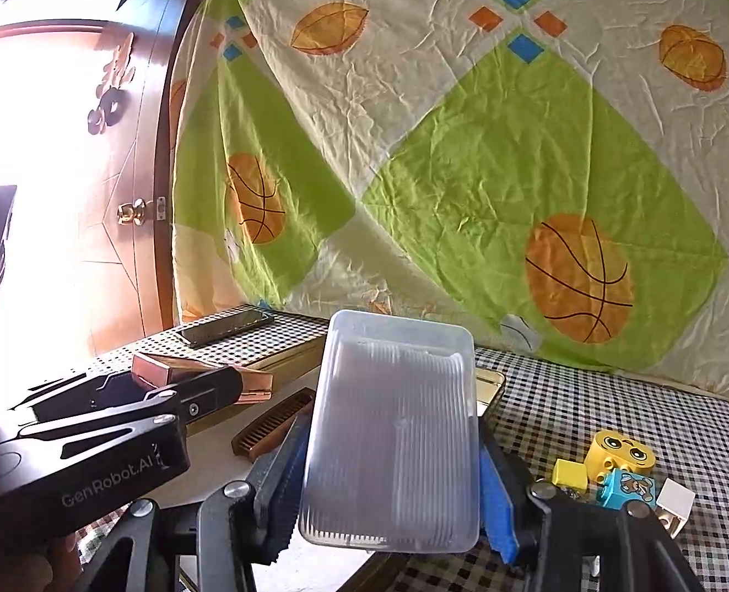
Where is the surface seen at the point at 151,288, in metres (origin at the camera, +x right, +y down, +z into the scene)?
(-0.508, -0.033, 0.695)

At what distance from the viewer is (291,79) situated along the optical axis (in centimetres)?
46.5

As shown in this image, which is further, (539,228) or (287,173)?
(287,173)

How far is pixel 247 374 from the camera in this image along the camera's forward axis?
0.165m

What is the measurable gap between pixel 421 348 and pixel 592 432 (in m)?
0.282

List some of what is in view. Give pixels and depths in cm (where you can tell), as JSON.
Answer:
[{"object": "brown comb", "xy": [273, 425], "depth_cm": 24.9}, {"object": "clear plastic container", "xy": [392, 436]}]

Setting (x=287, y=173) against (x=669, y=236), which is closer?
(x=669, y=236)

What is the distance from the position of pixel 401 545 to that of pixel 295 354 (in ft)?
0.903

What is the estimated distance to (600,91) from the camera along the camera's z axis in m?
0.292

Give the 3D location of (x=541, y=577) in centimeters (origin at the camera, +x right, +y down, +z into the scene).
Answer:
(3.1, 5.0, 3.8)

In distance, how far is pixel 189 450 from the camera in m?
0.223

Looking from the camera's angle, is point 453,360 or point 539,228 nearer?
point 453,360

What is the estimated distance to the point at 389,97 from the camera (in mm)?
414

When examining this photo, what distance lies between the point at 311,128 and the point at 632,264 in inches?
19.53

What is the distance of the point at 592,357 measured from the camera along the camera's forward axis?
1.222 feet

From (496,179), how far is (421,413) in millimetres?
367

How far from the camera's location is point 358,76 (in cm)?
42.4

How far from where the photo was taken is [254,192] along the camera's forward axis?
0.545 meters
